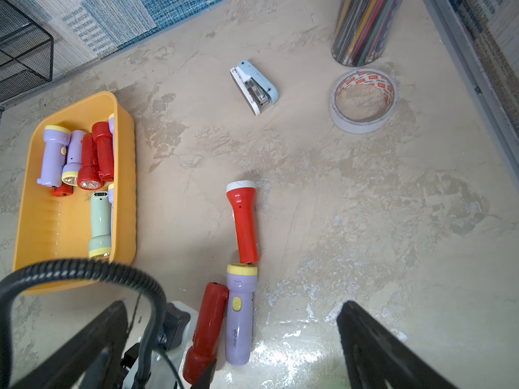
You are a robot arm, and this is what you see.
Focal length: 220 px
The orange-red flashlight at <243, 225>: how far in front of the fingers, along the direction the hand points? 21.6 cm
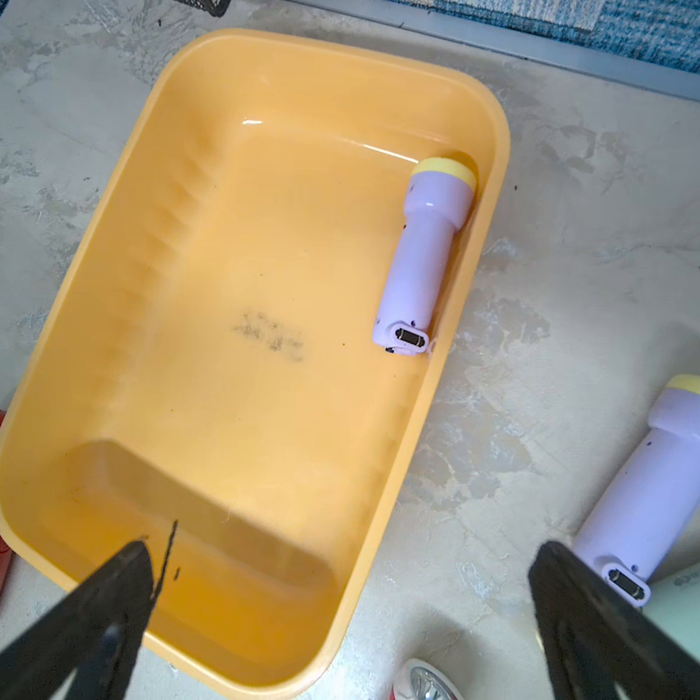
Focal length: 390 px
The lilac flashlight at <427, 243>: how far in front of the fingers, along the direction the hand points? 20.5 cm
